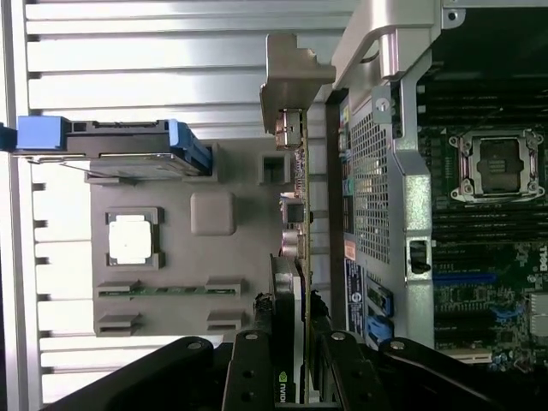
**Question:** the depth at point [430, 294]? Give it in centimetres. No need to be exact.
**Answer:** 20 centimetres, roughly.

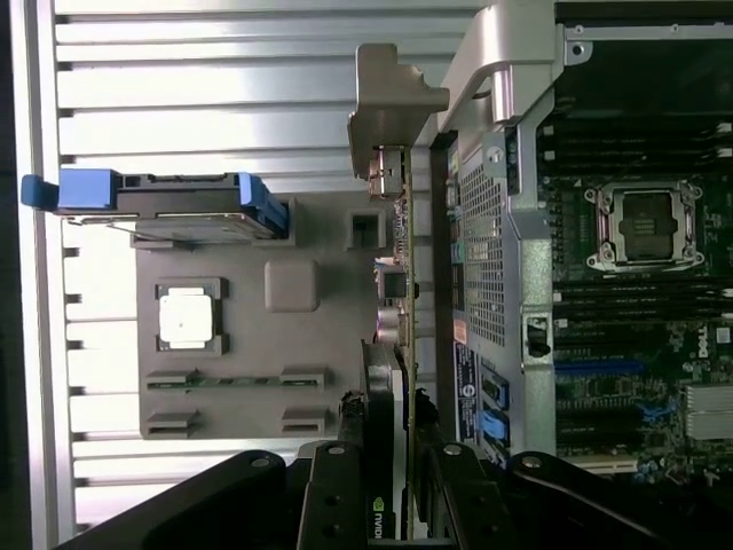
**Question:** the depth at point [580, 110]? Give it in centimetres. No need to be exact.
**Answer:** 36 centimetres, roughly.

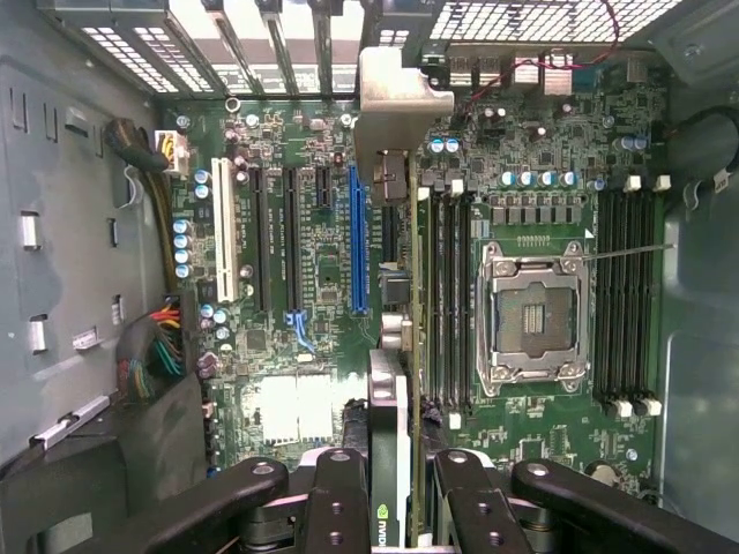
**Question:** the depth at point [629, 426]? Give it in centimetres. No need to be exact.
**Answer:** 32 centimetres, roughly.

